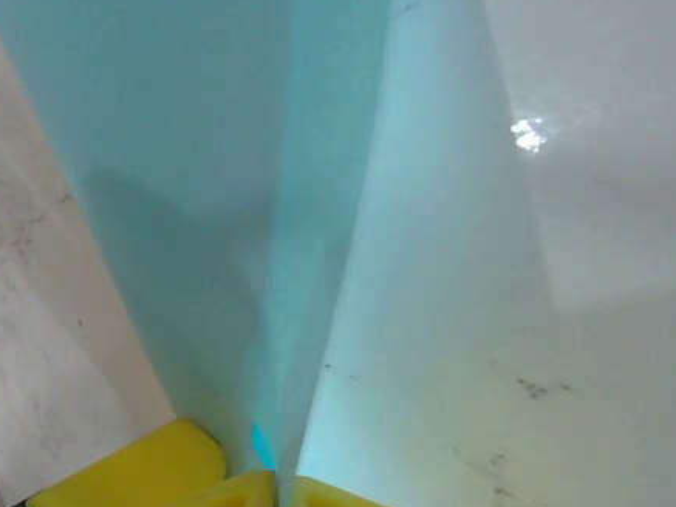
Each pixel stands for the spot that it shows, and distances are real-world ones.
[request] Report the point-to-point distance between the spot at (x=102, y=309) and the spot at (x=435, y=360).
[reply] 11.6 cm.
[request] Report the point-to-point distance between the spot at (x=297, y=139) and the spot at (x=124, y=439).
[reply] 14.8 cm.
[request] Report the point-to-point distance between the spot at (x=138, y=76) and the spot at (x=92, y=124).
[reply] 2.7 cm.
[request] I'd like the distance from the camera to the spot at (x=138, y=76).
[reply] 11.5 cm.
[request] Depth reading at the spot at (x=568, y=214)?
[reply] 6.7 cm.
